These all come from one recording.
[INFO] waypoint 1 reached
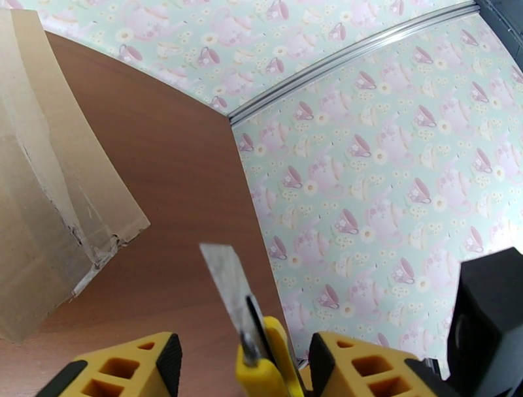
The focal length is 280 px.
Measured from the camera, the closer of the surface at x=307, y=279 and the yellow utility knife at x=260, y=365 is the yellow utility knife at x=260, y=365.
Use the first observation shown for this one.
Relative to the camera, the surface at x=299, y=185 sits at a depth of 718 millimetres.
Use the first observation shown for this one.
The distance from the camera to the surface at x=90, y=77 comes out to 374 millimetres.
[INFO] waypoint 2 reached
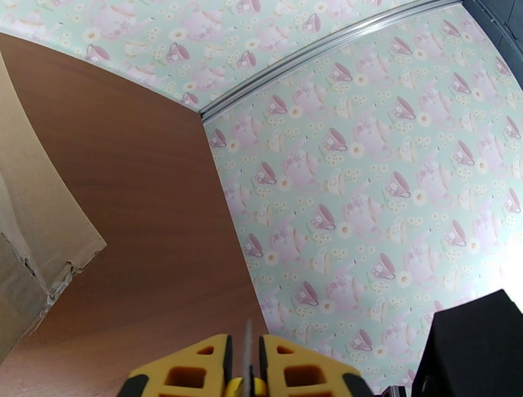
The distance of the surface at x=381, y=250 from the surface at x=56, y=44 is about 830 millimetres.
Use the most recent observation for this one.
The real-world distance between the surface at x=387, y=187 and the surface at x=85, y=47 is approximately 729 millimetres.
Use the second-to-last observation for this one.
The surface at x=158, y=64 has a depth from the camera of 551 millimetres.
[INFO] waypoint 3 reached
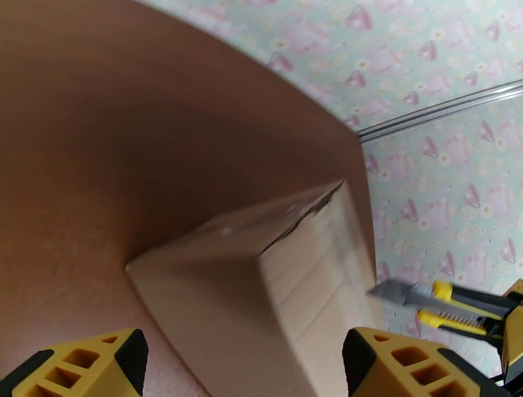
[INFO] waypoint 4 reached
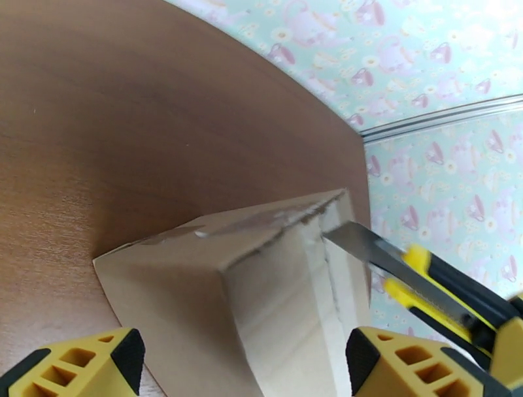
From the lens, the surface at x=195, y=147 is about 299 millimetres away.
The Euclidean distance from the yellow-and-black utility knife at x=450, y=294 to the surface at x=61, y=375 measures 156 millimetres.
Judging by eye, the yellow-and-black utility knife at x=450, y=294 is 96 millimetres from the camera.
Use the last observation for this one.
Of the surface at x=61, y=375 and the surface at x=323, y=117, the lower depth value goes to the surface at x=61, y=375.
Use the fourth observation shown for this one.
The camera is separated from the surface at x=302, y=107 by 477 millimetres.
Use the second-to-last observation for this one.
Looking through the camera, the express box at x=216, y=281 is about 151 millimetres away.
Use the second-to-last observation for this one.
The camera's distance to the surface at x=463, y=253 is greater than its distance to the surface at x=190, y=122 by 207 millimetres.
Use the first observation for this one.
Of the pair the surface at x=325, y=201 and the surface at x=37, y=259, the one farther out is the surface at x=325, y=201.
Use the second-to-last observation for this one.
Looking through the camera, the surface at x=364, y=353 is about 74 millimetres away.
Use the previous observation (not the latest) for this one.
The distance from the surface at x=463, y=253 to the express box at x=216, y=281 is 698 millimetres.
